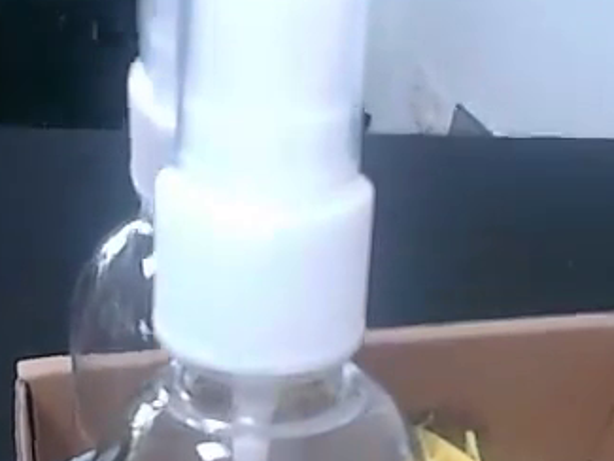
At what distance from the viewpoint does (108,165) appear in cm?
36.7

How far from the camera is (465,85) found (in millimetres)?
1356

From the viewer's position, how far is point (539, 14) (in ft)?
3.88

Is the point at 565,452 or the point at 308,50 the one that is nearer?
the point at 308,50

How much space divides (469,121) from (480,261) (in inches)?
40.50

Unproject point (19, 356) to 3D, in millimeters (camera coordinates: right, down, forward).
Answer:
(-87, 38, 254)

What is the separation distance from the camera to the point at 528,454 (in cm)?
22.6

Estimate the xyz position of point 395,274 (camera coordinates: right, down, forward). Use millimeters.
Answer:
(33, 17, 327)

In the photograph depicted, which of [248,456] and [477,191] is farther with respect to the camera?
[477,191]

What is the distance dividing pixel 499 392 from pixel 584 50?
0.97 m

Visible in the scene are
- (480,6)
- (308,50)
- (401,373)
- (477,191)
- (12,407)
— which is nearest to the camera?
(308,50)

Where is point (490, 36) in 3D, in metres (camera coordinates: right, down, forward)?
(0.261, -0.276, 1.292)

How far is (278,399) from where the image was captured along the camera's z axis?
0.295ft

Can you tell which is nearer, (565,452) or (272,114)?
(272,114)

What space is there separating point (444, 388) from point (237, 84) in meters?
0.14

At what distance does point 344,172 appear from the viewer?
84mm

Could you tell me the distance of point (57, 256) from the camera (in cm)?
30.3

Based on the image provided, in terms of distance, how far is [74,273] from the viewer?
297 millimetres

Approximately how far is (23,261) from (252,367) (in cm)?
23.1

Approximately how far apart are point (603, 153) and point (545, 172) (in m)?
0.05

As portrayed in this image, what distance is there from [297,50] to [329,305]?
25 millimetres

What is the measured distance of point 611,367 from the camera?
22.0 cm

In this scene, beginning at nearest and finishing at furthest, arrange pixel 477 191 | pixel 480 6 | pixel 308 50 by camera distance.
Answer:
pixel 308 50 → pixel 477 191 → pixel 480 6
